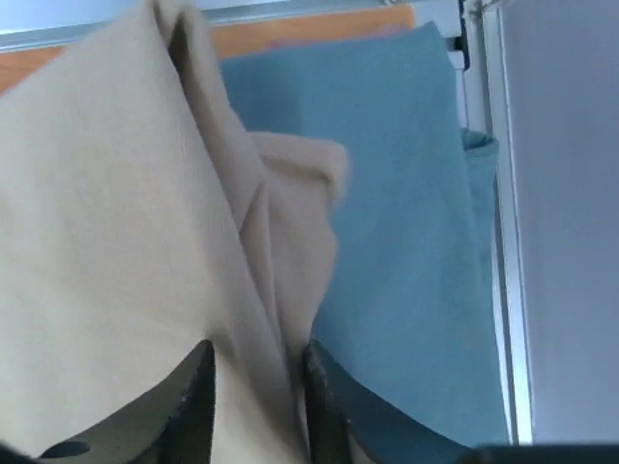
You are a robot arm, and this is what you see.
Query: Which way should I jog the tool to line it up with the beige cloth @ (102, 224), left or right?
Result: Left, that's it.
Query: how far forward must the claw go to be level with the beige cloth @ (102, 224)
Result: 1.9 in along the approach axis.
